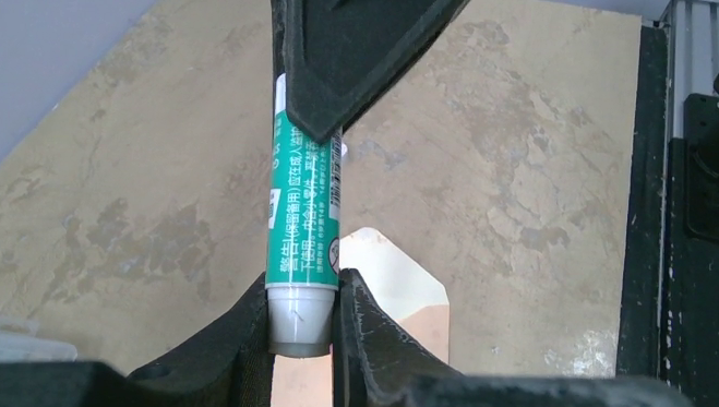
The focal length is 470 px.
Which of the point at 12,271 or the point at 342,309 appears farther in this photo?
the point at 12,271

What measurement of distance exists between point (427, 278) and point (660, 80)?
0.411 meters

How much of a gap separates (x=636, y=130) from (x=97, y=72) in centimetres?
70.0

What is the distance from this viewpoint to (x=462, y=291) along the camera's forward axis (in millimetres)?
446

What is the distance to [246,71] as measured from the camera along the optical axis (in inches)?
24.68

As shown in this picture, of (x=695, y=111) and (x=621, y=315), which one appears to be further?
(x=695, y=111)

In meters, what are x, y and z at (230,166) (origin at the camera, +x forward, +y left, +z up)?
(0.536, 0.150, 0.043)

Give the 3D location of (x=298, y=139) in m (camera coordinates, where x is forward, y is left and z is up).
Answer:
(0.122, 0.016, 0.017)

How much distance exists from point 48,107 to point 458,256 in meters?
0.559

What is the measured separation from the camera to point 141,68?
63.8 centimetres

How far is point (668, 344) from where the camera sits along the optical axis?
1.355 ft

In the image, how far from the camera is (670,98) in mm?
575

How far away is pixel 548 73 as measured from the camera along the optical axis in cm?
60.7

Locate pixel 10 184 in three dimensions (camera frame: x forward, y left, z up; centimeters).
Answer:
(53.1, 41.4, 2.2)

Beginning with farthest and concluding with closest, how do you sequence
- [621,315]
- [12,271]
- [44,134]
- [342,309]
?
[44,134]
[12,271]
[621,315]
[342,309]

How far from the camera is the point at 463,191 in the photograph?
1.670 feet

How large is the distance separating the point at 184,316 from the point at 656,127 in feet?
1.825

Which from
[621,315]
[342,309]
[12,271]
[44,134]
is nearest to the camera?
[342,309]

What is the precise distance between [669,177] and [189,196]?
1.702ft

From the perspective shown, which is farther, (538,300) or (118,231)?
(118,231)

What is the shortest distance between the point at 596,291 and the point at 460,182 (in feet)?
0.550

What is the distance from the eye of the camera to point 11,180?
53.3 cm

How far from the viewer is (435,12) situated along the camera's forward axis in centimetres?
12.1
